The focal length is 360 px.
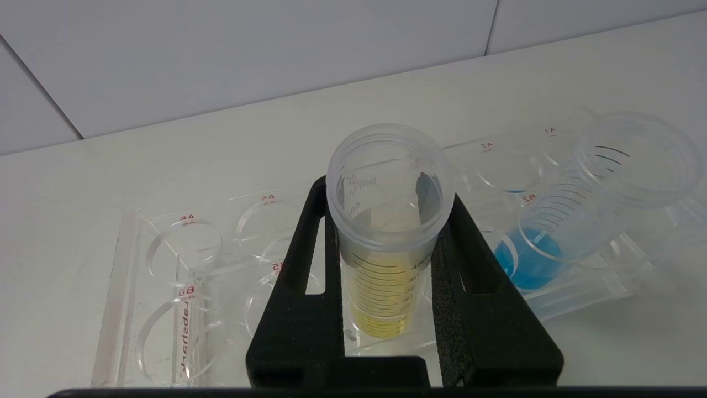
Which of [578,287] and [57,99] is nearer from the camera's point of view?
[578,287]

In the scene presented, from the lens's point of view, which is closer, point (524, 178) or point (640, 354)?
point (640, 354)

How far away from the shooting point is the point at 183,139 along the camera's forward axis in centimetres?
31.4

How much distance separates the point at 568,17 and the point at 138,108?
1.363 ft

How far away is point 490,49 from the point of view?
13.97 inches

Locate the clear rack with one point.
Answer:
[182, 287]

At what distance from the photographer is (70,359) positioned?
0.644ft

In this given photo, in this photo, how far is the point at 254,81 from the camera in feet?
1.045

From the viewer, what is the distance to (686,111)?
11.87 inches

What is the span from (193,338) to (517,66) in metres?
0.369

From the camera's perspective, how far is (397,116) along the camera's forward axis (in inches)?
12.32

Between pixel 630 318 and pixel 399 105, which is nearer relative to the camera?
pixel 630 318

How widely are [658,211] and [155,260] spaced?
0.336 m

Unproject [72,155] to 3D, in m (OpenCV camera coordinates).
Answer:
(-0.243, -0.036, 0.308)

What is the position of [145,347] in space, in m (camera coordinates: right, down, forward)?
(-0.115, 0.085, 0.199)

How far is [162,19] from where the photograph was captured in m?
0.264

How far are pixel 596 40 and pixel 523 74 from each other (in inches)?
4.48

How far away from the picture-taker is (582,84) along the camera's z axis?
33.4 centimetres
